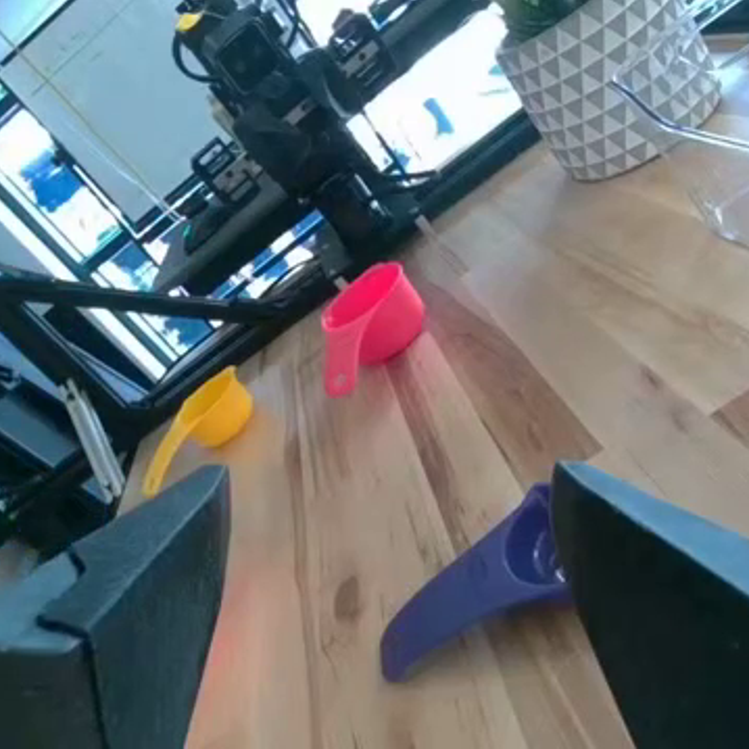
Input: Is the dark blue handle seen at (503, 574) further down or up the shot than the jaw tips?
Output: Down.
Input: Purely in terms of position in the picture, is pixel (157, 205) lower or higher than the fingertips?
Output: Higher.
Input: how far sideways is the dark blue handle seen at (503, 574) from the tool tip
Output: Right 0.060 metres.
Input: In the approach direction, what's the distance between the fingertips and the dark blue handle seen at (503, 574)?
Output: 0.139 metres.
